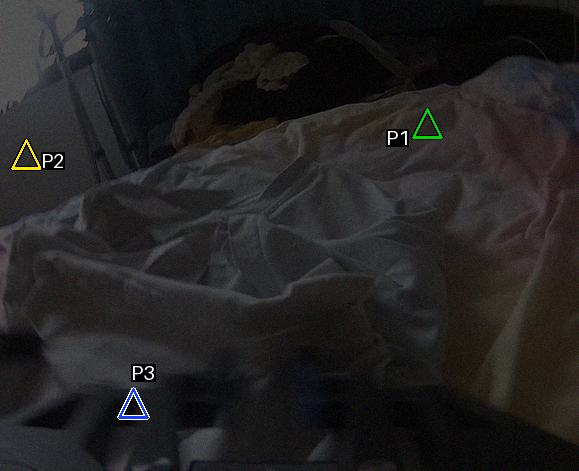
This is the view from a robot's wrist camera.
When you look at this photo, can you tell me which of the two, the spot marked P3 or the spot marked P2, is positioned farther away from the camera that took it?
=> The spot marked P2.
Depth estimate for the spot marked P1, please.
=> 16.5 in.
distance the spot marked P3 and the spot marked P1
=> 17.0 in.
